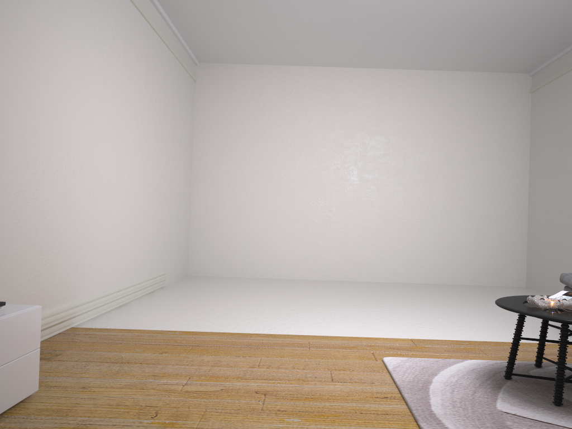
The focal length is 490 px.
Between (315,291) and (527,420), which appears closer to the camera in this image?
(527,420)

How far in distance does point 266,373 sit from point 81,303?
1897mm

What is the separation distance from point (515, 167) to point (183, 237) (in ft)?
16.5

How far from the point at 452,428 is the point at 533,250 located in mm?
5818

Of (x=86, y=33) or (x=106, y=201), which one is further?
(x=106, y=201)

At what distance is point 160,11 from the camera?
18.2ft

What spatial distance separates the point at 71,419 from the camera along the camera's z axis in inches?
81.0

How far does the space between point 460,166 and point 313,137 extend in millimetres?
2252

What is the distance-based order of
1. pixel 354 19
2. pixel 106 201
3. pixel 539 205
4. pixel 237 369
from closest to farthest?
1. pixel 237 369
2. pixel 106 201
3. pixel 354 19
4. pixel 539 205

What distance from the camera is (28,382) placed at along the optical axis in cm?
223

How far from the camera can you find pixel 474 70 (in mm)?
7413

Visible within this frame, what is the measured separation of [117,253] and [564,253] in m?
5.36

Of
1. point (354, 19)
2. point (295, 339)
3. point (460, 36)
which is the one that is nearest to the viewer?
point (295, 339)

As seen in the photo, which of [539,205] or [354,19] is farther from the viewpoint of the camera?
[539,205]

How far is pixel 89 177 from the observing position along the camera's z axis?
396 cm

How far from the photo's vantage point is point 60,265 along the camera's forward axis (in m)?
3.54

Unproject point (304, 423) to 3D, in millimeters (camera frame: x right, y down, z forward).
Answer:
(-6, 884, 2096)

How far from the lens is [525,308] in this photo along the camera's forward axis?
257cm

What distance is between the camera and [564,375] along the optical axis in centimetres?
238

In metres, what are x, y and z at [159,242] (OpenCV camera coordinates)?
(-1.75, 0.33, 5.92)

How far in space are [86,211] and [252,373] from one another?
2.07 metres

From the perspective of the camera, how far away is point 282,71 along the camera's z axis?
7468mm

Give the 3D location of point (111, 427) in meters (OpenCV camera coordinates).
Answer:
(-0.78, 0.86, 2.00)
